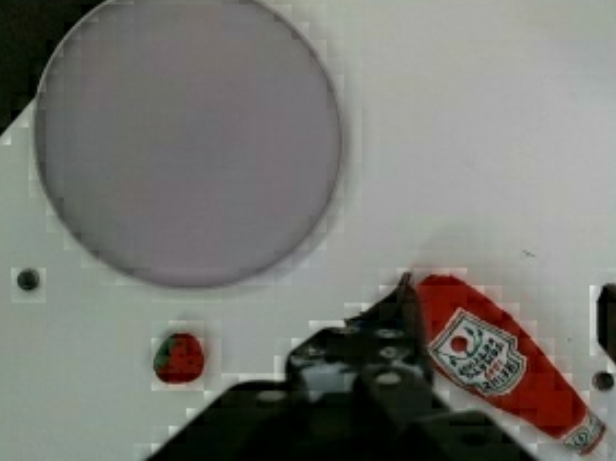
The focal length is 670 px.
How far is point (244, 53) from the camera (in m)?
0.51
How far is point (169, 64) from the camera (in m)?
0.51
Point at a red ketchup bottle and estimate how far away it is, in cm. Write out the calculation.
Position in the image: (485, 354)
Edge pixels: (489, 401), (533, 343)
Apparent size = √((533 - 489)² + (401 - 343)²) = 73 px
Actual size ≈ 5.6 cm
Depth = focal length · actual size / apparent size = 670 · 5.6 / 73 = 51.4 cm
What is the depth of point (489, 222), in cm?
54.5
